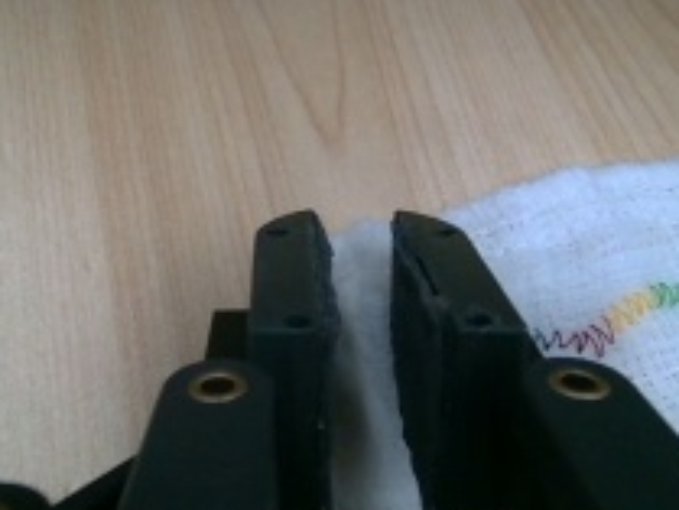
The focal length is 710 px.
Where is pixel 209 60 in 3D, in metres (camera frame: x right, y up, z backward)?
(-0.025, 0.037, -0.130)

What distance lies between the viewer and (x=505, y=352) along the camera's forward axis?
7.2 cm

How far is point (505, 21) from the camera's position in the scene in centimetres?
14.8

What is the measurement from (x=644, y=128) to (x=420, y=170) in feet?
0.16

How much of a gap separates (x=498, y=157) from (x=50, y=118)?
3.21 inches

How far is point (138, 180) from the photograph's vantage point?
4.64 inches

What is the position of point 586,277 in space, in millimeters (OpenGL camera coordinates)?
(42, -4, -125)

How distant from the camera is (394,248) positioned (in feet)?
0.30

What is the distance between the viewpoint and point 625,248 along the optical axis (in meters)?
0.13

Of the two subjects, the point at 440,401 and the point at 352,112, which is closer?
the point at 440,401

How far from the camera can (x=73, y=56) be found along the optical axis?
12.5cm

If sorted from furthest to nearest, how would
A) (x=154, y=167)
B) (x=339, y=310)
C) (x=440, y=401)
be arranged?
(x=154, y=167) > (x=339, y=310) > (x=440, y=401)

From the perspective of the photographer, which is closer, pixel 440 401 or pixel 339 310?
pixel 440 401

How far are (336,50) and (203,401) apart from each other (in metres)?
0.09

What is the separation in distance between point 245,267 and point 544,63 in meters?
0.08

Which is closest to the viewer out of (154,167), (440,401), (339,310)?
(440,401)

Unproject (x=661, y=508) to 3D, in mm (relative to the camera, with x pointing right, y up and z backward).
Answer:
(23, -18, -54)

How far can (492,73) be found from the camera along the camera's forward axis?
0.464 ft

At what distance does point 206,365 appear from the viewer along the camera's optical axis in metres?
0.07

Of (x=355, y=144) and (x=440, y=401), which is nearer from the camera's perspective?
(x=440, y=401)

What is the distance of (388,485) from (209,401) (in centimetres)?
3.4

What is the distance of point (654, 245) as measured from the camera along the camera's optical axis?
131mm

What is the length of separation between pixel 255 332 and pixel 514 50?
3.94 inches
